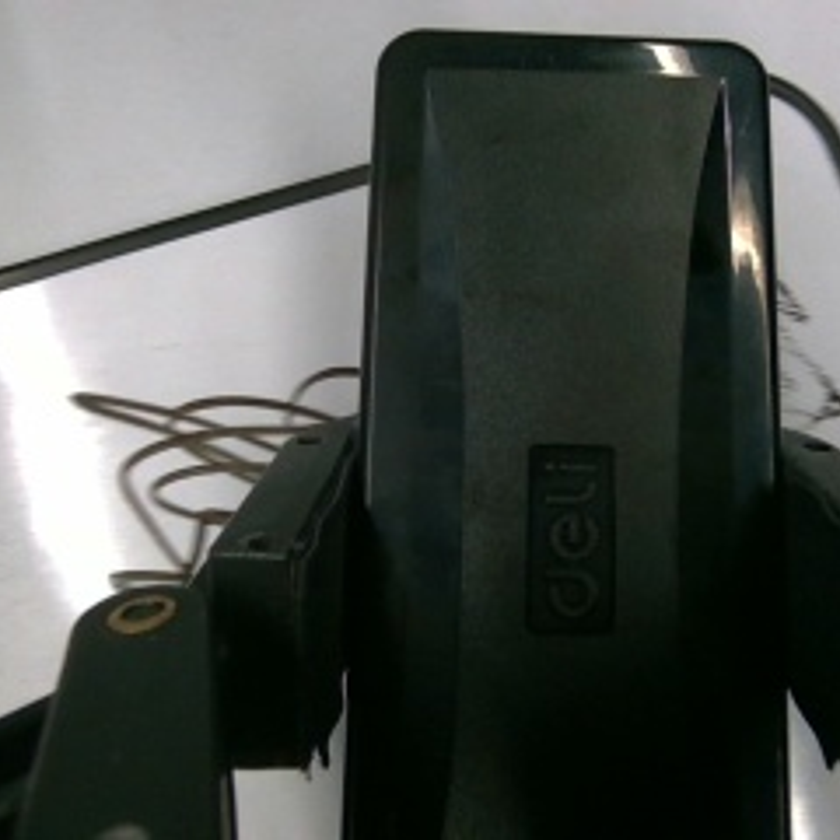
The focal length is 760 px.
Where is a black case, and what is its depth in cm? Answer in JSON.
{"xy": [565, 680], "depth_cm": 7.6}
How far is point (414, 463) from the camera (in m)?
0.08
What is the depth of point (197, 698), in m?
0.05
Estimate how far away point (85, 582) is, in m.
0.11
